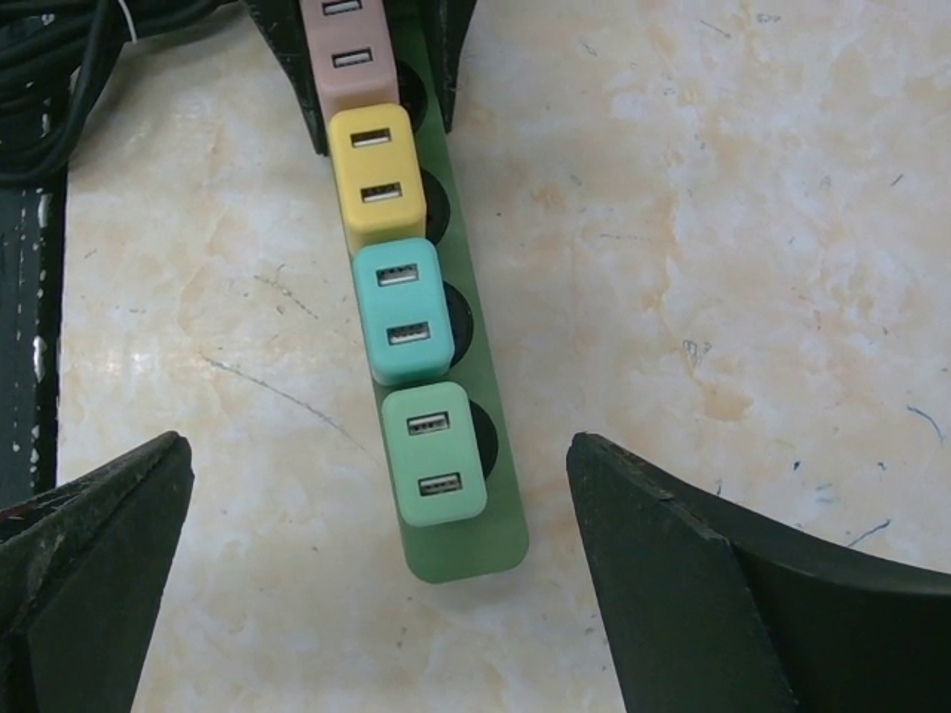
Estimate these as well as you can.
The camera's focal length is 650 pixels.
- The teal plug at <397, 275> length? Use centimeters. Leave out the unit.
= 4.2
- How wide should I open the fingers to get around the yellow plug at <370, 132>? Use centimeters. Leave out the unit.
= 2.5
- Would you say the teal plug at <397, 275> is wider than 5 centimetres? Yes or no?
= no
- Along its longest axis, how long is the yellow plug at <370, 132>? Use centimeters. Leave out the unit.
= 4.2
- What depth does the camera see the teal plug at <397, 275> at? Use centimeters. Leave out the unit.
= 19.6
